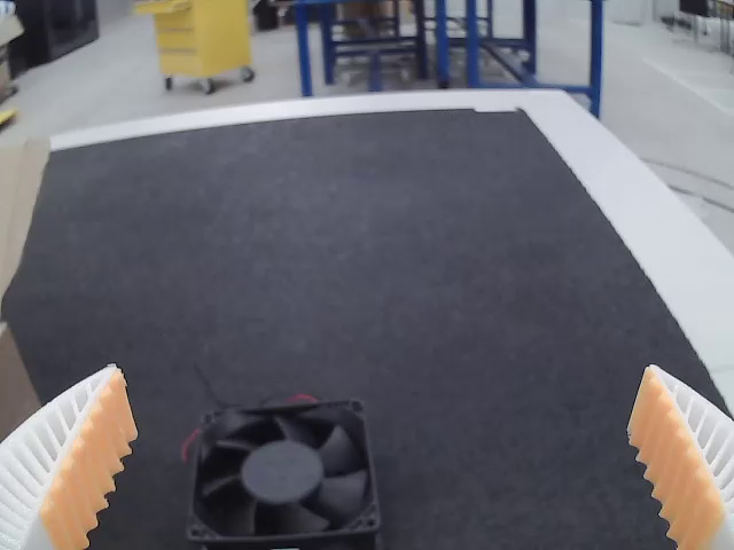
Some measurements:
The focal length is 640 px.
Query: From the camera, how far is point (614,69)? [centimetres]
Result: It's 448.0 cm away.
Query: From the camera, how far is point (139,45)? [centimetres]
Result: It's 560.8 cm away.
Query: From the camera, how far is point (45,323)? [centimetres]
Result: It's 48.4 cm away.
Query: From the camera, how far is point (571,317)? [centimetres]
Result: It's 45.5 cm away.
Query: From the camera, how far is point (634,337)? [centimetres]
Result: It's 42.8 cm away.
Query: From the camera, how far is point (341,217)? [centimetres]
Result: It's 62.4 cm away.
